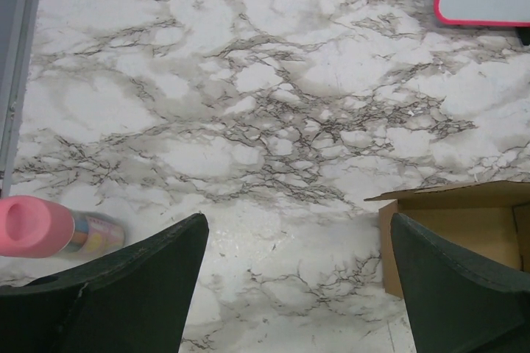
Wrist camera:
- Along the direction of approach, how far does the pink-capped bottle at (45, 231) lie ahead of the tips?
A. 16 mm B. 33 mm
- B.
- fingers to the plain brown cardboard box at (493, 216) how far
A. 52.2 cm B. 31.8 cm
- B.
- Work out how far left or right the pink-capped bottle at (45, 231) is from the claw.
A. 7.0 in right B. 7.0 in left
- B.
